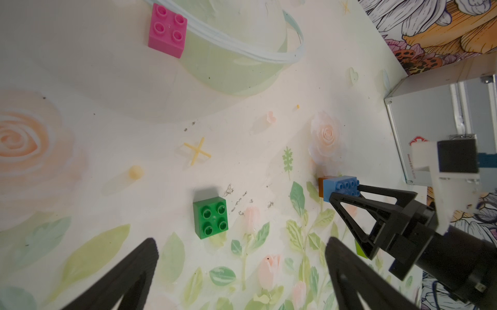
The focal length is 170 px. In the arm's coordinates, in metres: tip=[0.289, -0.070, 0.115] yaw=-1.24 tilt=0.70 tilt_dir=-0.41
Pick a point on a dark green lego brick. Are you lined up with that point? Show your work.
Dark green lego brick: at (209, 209)
Spot straight below the gripper: (195, 203)
Error right in the image ~ 0.011 m
Error up in the image ~ -0.004 m
Image right, in the arm's axes = (cos(yaw), sin(yaw)) = (cos(-1.24), sin(-1.24)) = (0.325, -0.946)
Image up, in the arm's axes = (-sin(yaw), cos(yaw)) = (0.946, 0.325)
Move = error right * image right + error up * image up = 0.011 * (0.325, -0.946) + (-0.004) * (0.946, 0.325) = (0.000, -0.012) m
Goal = tip + move = (0.289, -0.070) + (0.000, -0.012) = (0.289, -0.082) m
Length of the move = sqrt(0.000**2 + (-0.012)**2) = 0.012 m
Lined up (within 0.02 m)? 0.012 < 0.02, so yes
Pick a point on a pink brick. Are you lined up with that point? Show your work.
Pink brick: at (168, 23)
Spot straight below the gripper: (195, 203)
Error right in the image ~ -0.029 m
Error up in the image ~ 0.167 m
Image right, in the arm's axes = (cos(yaw), sin(yaw)) = (cos(-1.24), sin(-1.24)) = (0.325, -0.946)
Image up, in the arm's axes = (-sin(yaw), cos(yaw)) = (0.946, 0.325)
Move = error right * image right + error up * image up = -0.029 * (0.325, -0.946) + 0.167 * (0.946, 0.325) = (0.149, 0.082) m
Goal = tip + move = (0.289, -0.070) + (0.149, 0.082) = (0.438, 0.012) m
Length of the move = sqrt(0.149**2 + 0.082**2) = 0.170 m
Lined up (within 0.02 m)? 0.170 >= 0.02, so no
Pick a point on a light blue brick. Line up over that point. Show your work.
Light blue brick: at (344, 184)
Spot straight below the gripper: (195, 203)
Error right in the image ~ 0.219 m
Error up in the image ~ 0.005 m
Image right, in the arm's axes = (cos(yaw), sin(yaw)) = (cos(-1.24), sin(-1.24)) = (0.325, -0.946)
Image up, in the arm's axes = (-sin(yaw), cos(yaw)) = (0.946, 0.325)
Move = error right * image right + error up * image up = 0.219 * (0.325, -0.946) + 0.005 * (0.946, 0.325) = (0.076, -0.206) m
Goal = tip + move = (0.289, -0.070) + (0.076, -0.206) = (0.365, -0.276) m
Length of the move = sqrt(0.076**2 + (-0.206)**2) = 0.220 m
Lined up before moving (within 0.02 m)? 0.220 >= 0.02, so no
